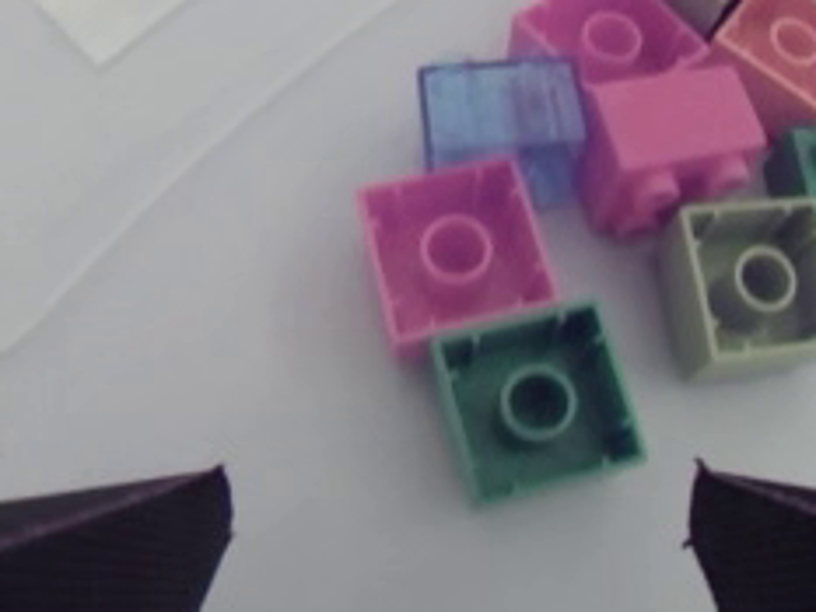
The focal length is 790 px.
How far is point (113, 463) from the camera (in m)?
0.152
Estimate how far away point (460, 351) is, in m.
0.141
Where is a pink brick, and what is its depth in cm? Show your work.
Position in the image: (457, 243)
Opposite edges: (376, 275), (539, 235)
Size in the image = √((539 − 376)² + (275 − 235)²) = 168 px
Real size ≈ 3.1 cm
Distance = focal length × real size / size in the image = 790 × 3.1 / 168 = 14.6 cm
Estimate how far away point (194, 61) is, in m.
0.183
